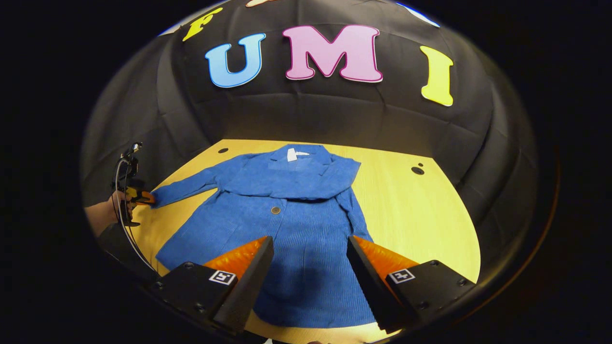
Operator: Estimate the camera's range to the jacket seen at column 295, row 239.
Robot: 27.3 cm
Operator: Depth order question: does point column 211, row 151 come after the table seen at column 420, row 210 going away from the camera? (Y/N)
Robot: Y
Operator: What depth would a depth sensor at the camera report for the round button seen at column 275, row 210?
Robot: 34.9 cm
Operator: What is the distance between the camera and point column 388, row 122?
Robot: 53.9 cm
